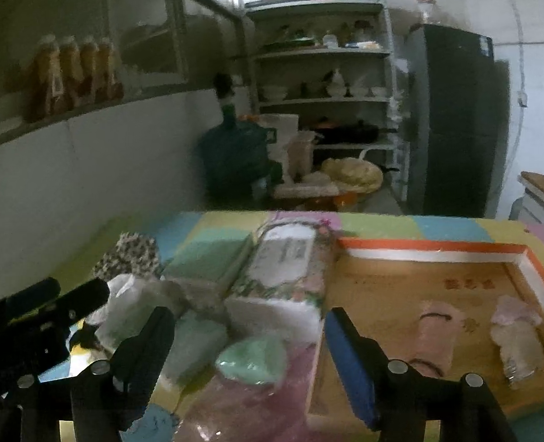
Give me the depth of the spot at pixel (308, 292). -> About 22.5 cm
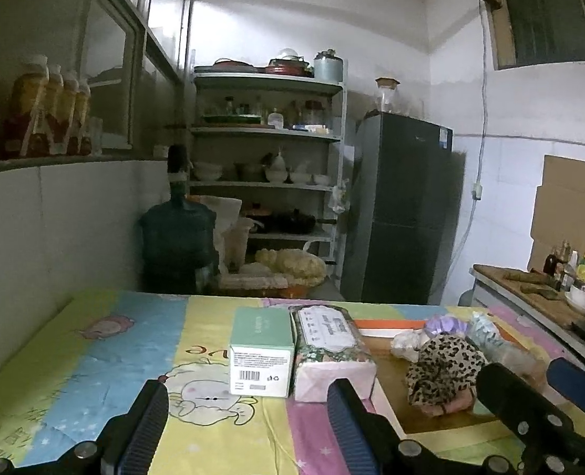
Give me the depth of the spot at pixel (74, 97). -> About 49.6 cm
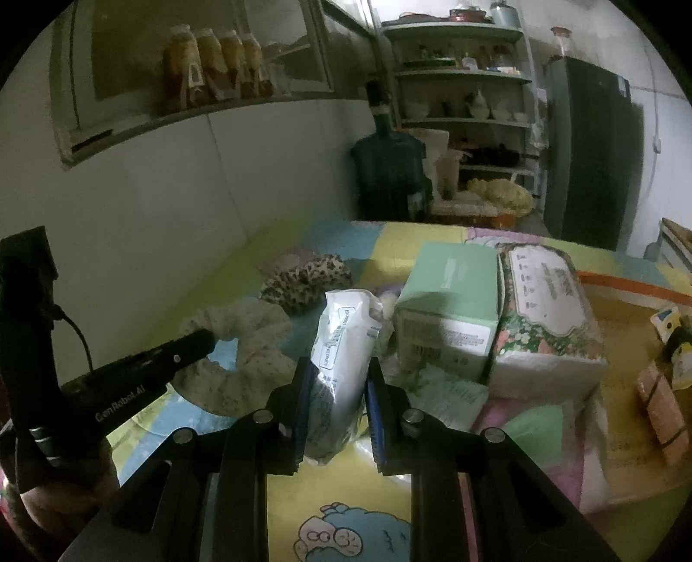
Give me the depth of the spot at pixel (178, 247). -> About 34.0 cm
